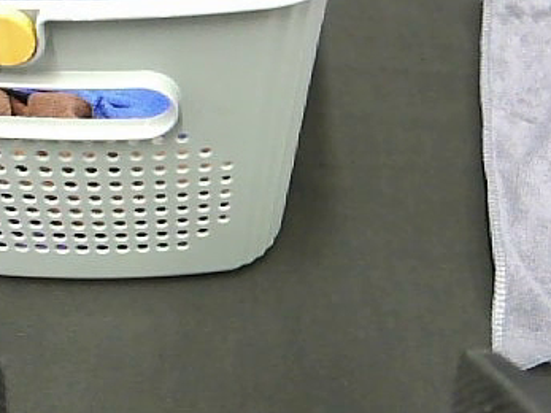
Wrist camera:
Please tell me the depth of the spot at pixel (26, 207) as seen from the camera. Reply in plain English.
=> From where the picture was taken, the spot at pixel (26, 207) is about 364 millimetres away.
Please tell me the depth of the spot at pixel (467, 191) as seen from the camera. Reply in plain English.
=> From where the picture was taken, the spot at pixel (467, 191) is about 495 millimetres away.
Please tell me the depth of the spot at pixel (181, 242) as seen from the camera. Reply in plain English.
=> From where the picture was taken, the spot at pixel (181, 242) is about 397 millimetres away.
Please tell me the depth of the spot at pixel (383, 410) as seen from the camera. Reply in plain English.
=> From where the picture was taken, the spot at pixel (383, 410) is about 393 millimetres away.
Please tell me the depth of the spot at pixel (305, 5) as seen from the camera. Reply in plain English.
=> From where the picture was taken, the spot at pixel (305, 5) is about 296 millimetres away.
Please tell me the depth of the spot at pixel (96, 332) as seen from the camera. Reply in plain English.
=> From where the picture was taken, the spot at pixel (96, 332) is about 405 millimetres away.
